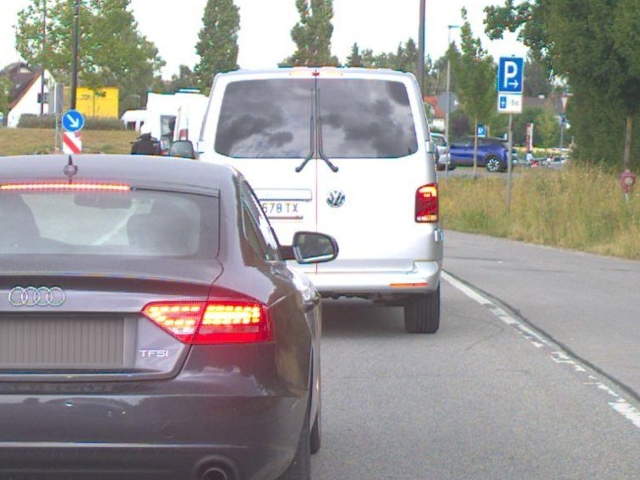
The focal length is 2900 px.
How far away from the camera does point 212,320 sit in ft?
31.9

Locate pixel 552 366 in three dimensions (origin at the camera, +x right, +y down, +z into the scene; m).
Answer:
(1.51, 0.81, 18.81)

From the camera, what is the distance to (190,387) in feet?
31.7

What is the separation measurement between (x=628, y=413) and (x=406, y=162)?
208 inches

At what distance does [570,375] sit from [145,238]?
833 centimetres

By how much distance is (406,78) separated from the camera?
2082cm

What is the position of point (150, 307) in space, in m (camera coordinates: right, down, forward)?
(-0.57, 0.22, 9.70)

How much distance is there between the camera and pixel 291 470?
979 cm

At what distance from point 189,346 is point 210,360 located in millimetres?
86

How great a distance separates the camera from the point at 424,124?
20.8 m

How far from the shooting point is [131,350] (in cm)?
975

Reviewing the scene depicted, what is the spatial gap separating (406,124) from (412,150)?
19 cm

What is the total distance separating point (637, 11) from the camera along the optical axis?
2373 inches

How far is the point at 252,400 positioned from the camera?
9.69m

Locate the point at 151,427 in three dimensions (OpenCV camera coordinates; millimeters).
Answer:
(-555, 613, 9574)

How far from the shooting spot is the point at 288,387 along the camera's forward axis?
9.85m
